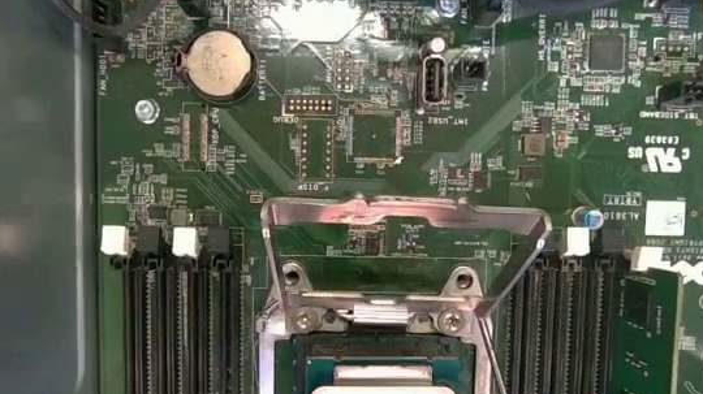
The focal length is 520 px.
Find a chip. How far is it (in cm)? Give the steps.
Location: (607, 48)
Endpoints: (606, 34), (606, 70)
Size in pixels = 70 − 34 = 36 px
Real size ≈ 1.2 cm
Depth = focal length × real size ÷ size in pixels = 520 × 1.2 ÷ 36 = 17.3 cm
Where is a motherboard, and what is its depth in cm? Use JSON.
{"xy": [619, 120], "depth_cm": 16.8}
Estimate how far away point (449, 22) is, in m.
0.165
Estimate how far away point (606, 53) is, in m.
0.166
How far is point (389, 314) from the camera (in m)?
0.164
